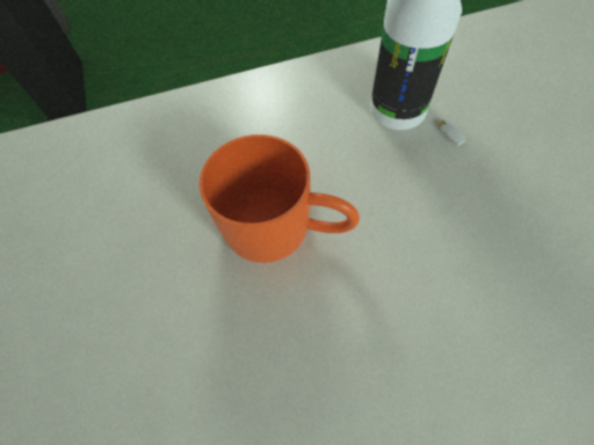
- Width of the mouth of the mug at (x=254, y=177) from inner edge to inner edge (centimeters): 7.9
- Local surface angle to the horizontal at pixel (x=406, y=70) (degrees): 90
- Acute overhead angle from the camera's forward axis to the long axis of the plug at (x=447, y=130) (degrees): 25
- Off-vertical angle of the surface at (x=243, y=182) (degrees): 4
